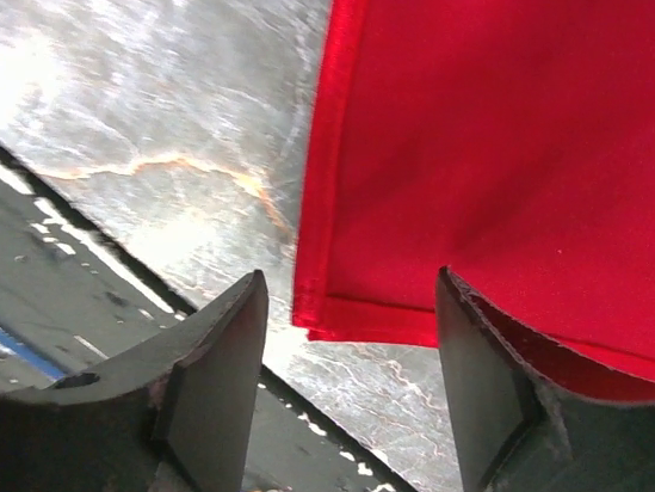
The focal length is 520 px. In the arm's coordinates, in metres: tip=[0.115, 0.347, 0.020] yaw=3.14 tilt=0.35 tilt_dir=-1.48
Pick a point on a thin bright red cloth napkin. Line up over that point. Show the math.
Thin bright red cloth napkin: at (588, 136)
Where the gripper would land: (352, 261)
Offset right in the picture ≈ 0.062 m
Offset up in the picture ≈ 0.042 m
Picture right, in the arm's axes = (cos(yaw), sin(yaw)) = (cos(3.14), sin(3.14)) = (-1.000, 0.002)
Picture up, in the arm's axes = (-sin(yaw), cos(yaw)) = (-0.002, -1.000)
Move = offset right × picture right + offset up × picture up = 0.062 × (-1.000, 0.002) + 0.042 × (-0.002, -1.000) = (-0.062, -0.042) m
Target = tip + move = (0.115, 0.347) + (-0.062, -0.042) = (0.053, 0.305) m
Distance to move = √((-0.062)² + (-0.042)²) = 0.075 m
Lined up before the move (within 0.02 m)? 0.075 ≥ 0.02, so no
